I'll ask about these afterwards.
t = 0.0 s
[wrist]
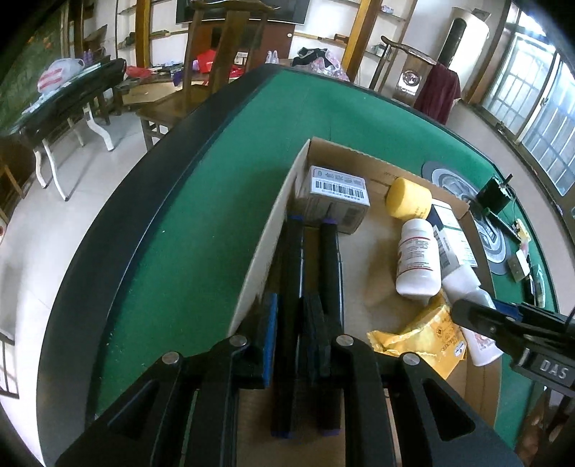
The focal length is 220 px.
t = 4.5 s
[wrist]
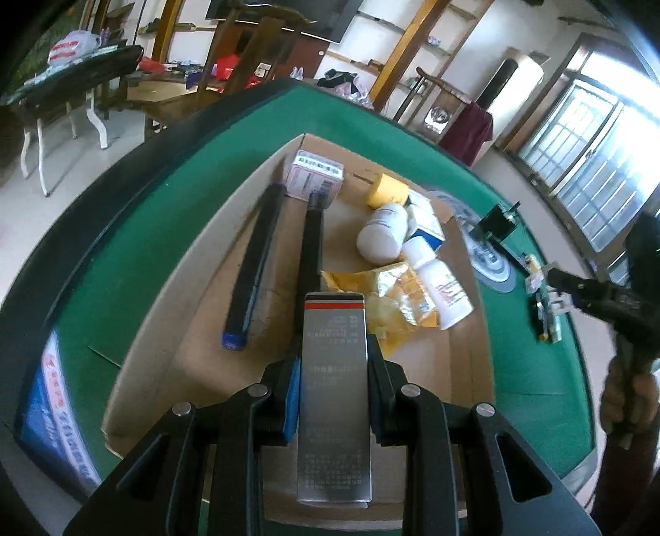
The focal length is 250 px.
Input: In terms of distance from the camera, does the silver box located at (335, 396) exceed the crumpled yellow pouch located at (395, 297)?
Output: no
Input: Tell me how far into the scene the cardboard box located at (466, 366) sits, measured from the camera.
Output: about 6.6 inches
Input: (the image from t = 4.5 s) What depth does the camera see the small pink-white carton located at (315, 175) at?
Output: about 7.6 inches
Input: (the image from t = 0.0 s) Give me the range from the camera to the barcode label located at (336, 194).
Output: about 5.5 inches
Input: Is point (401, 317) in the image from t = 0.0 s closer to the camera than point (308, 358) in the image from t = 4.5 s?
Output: no
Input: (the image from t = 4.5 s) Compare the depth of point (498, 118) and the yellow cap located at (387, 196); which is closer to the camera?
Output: the yellow cap located at (387, 196)
